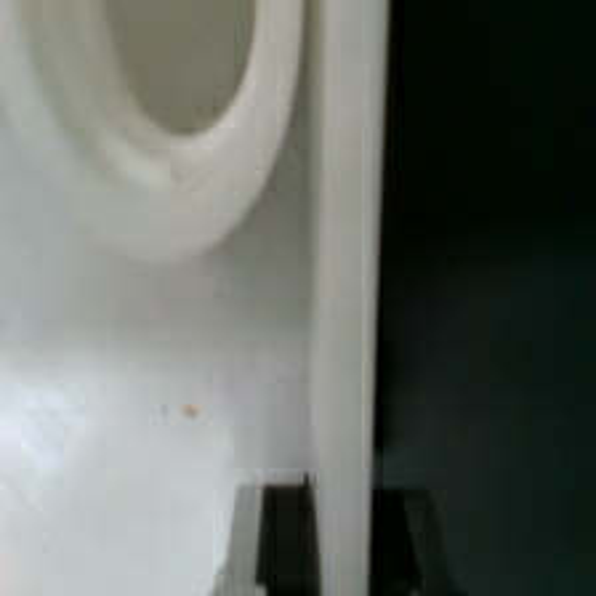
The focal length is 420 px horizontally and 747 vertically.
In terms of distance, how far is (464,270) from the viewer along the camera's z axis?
10.2cm

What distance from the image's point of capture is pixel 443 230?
0.326 feet

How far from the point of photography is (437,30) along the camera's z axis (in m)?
0.091

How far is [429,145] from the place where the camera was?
9.6cm

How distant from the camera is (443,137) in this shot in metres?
0.095

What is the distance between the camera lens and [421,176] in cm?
9.7
